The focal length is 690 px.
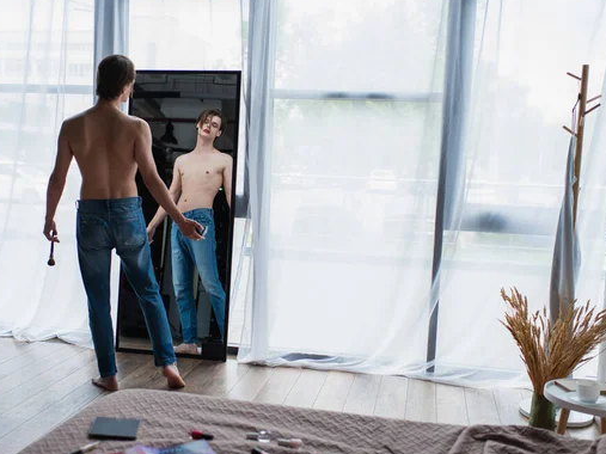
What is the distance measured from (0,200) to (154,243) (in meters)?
1.02

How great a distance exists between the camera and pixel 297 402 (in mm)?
3217

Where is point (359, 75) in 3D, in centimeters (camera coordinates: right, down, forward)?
(29, -79, 361)

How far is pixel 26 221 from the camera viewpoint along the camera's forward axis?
4.02 metres

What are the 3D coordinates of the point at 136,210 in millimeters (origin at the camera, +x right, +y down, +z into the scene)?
(-774, -75, 3176)

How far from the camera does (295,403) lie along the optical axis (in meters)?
3.19

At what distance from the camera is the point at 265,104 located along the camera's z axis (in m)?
3.67

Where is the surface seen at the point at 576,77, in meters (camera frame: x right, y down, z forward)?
(1.24, -0.68, 3.16)

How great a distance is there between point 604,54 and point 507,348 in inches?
60.1

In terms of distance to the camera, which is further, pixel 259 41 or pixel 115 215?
pixel 259 41

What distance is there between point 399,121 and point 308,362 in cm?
138

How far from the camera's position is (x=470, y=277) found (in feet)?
11.7

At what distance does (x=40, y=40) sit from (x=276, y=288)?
1972 mm

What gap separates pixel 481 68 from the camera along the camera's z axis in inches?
136

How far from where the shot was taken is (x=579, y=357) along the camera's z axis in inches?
115

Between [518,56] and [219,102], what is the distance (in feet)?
5.10

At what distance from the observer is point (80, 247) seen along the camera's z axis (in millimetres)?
3139

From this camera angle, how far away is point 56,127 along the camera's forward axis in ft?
12.9

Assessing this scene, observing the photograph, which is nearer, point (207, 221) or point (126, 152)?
point (126, 152)

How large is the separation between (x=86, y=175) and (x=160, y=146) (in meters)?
0.76
